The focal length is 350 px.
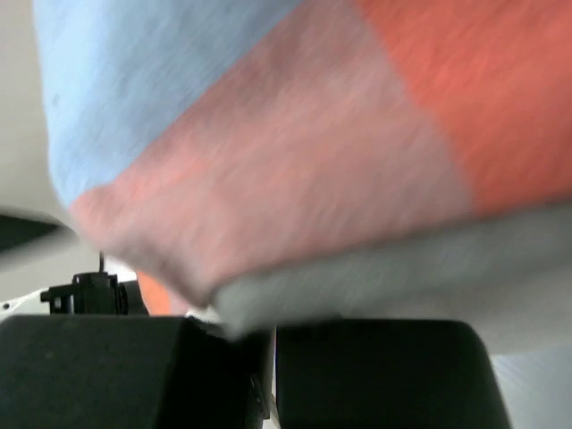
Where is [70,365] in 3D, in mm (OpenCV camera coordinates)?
(-20, 14, 31)

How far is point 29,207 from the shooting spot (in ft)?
2.076

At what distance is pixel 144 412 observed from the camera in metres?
0.029

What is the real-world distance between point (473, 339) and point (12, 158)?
0.753 m

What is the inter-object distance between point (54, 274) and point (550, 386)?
809 millimetres

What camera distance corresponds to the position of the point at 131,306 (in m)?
0.497

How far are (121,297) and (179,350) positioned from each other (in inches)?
20.73

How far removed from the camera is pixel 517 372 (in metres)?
0.193

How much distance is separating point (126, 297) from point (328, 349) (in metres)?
0.535

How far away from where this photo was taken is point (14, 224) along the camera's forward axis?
20.8 cm

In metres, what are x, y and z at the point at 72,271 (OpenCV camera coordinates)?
(-0.459, 0.123, 0.720)

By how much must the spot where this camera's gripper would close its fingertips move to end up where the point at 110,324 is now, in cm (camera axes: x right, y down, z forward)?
(-1.2, -0.8, -11.5)

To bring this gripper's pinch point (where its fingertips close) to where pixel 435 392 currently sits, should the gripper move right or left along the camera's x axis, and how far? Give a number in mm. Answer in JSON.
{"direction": "right", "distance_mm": 18}

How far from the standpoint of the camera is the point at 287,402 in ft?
0.096

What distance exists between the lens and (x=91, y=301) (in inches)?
17.57

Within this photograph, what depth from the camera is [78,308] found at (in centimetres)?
43.8

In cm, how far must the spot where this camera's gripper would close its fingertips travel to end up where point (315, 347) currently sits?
11.7

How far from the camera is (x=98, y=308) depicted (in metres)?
0.450

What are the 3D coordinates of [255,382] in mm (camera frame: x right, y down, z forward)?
(-7, 31, 64)

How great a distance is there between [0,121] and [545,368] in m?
0.751
